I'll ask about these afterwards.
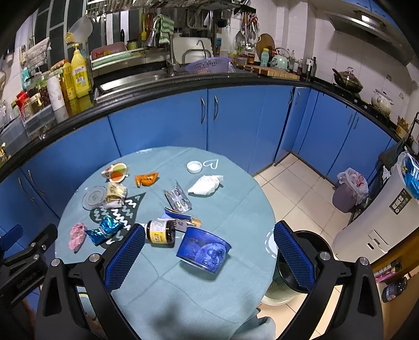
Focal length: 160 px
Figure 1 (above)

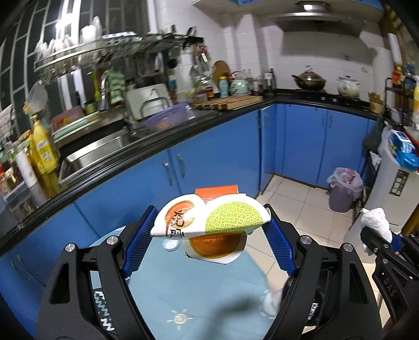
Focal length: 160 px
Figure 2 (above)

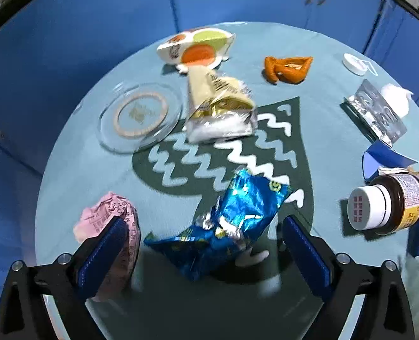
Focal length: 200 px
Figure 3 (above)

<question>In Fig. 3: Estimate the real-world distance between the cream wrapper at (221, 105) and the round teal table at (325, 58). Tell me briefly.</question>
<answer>It's about 7.8 inches.</answer>
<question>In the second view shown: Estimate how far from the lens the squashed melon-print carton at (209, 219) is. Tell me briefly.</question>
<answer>It's 3.7 inches away.</answer>
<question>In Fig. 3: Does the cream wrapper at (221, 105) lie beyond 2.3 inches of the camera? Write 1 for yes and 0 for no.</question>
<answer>1</answer>
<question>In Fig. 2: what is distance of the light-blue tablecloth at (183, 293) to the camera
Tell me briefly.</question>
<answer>Depth: 10.1 inches.</answer>
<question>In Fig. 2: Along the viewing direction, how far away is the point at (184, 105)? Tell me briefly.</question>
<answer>It's 29.4 inches away.</answer>
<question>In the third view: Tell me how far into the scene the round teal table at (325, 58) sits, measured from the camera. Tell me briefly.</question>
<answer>I'd estimate 8.0 inches.</answer>
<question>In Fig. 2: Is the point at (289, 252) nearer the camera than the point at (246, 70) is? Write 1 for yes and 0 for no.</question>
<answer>1</answer>
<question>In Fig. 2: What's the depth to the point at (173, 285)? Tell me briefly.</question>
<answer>Roughly 10.8 inches.</answer>
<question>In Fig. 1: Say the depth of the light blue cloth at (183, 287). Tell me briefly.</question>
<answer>Its depth is about 8.8 inches.</answer>
